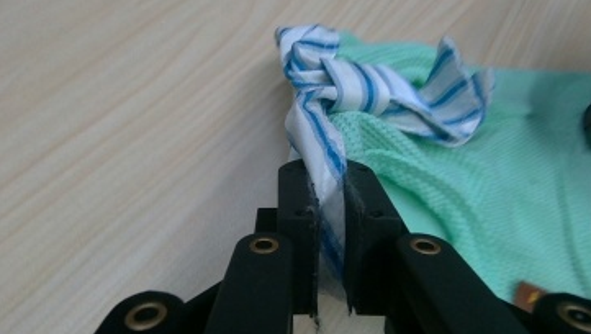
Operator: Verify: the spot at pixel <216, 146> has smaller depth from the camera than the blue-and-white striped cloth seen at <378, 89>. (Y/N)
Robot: N.
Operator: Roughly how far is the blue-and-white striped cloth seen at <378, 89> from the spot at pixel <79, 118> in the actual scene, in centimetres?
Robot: The distance is about 15.4 centimetres.
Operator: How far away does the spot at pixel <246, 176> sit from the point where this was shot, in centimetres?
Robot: It's about 17.3 centimetres away.
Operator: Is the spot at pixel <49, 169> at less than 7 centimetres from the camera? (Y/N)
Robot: N.
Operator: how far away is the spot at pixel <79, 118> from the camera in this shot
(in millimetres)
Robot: 186 millimetres.
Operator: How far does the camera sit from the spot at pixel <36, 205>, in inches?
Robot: Close to 6.4 inches.
